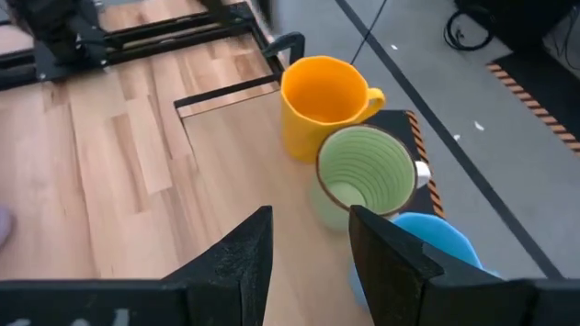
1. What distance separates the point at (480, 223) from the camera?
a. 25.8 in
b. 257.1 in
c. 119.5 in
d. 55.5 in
d
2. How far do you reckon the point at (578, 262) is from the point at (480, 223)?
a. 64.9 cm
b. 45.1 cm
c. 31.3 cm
b
